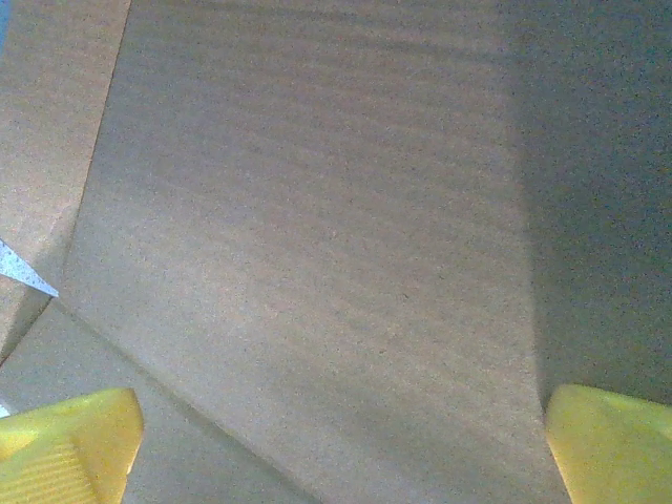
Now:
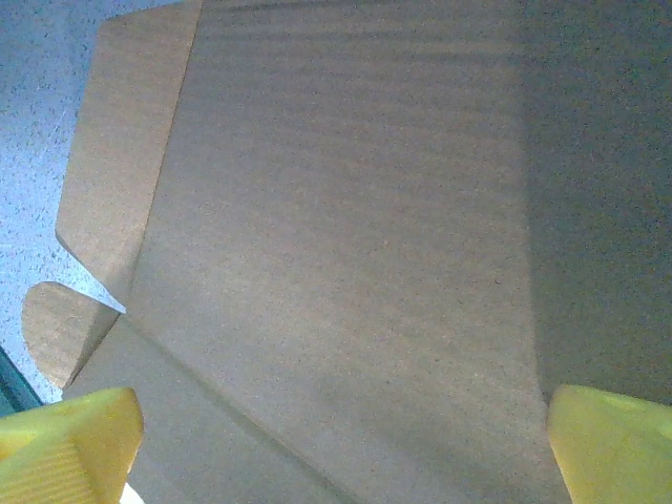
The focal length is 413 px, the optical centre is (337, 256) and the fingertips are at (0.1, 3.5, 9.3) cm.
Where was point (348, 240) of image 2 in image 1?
[296, 229]
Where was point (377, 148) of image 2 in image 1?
[329, 135]
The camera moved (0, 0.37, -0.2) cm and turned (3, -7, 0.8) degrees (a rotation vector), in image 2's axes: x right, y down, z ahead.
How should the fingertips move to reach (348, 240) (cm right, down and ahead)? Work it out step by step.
Match in image 1: (296, 229)
Lens distortion: small
With the camera's turn undone = (296, 229) rotated by (-3, 7, -0.8) degrees = (346, 251)
Disparity in y = 251 - 240 = 11 px
Pixels from centre = 251 - 256 = -5 px
Depth = (focal length * move down - pixels from centre * move ahead) / disparity = (413 * 0.37 - (-5) * (-0.2)) / 11 = (152.81 - 1) / 11 = 151.81 / 11 = 13.8 cm
Right of the camera = (x - centre x) * depth / focal length = (348 - 337) * 13.8 / 413 = 0.4 cm
Down from the camera = (y - centre y) * depth / focal length = (240 - 256) * 13.8 / 413 = -0.5 cm
Offset = (right, down, depth) - fingertips = (0.4, -0.5, 13.8) - (0.1, 3.5, 9.3) = (0.3, -4.0, 4.5) cm
Is that point where the fingertips would close? no
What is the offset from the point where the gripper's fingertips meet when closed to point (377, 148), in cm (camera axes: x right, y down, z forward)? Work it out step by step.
Match in image 1: (329, 135)
Lens distortion: small
With the camera's turn undone = (329, 135) rotated by (-3, 7, -0.8) degrees = (378, 157)
Disparity in y = 157 - 148 = 9 px, too small to triangulate
Depth by eye ~ 13.0 cm
Right of the camera = (x - centre x) * depth / focal length = (377 - 337) * 13.0 / 413 = 1.3 cm
Down from the camera = (y - centre y) * depth / focal length = (148 - 256) * 13.0 / 413 = -3.4 cm
Offset = (right, down, depth) - fingertips = (1.3, -3.4, 13.0) - (0.1, 3.5, 9.3) = (1.2, -6.9, 3.7) cm
Is that point where the fingertips would close? no
